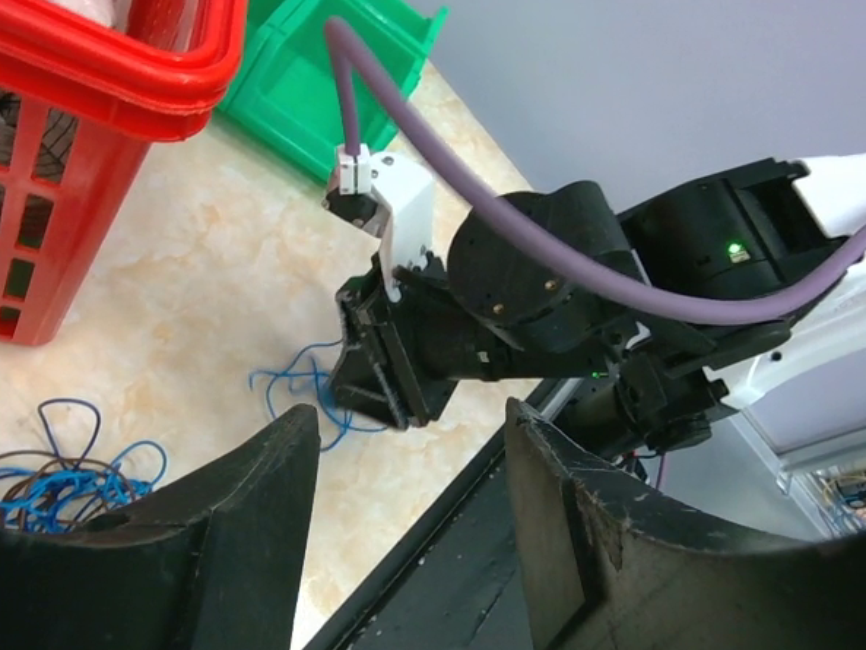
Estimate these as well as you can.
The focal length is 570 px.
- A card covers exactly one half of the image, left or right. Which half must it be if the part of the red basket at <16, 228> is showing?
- right
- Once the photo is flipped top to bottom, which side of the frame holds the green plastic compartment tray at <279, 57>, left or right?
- left
